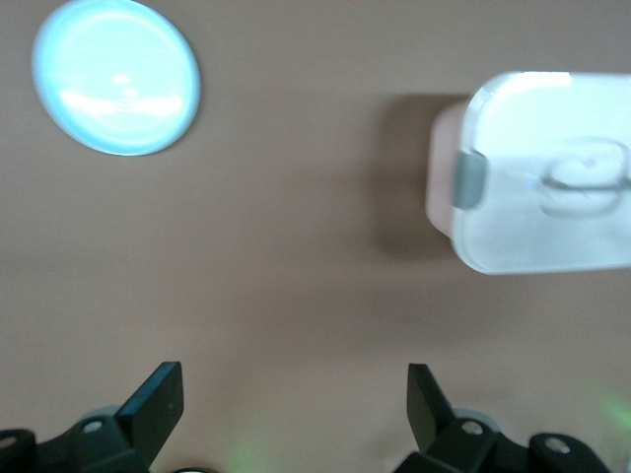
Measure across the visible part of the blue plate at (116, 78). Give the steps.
Real size ≈ 19.6 cm
Opposite edges: (34, 78), (200, 78)
Size in pixels = 200 − 34 = 166 px
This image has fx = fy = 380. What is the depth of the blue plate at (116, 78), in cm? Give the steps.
Distance = focal length × real size ÷ size in pixels = 380 × 19.6 ÷ 166 = 44.9 cm
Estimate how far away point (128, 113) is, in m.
0.495
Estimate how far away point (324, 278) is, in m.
0.608
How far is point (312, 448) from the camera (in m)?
0.693
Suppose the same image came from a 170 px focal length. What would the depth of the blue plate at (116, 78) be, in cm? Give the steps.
Distance = focal length × real size ÷ size in pixels = 170 × 19.6 ÷ 166 = 20.1 cm
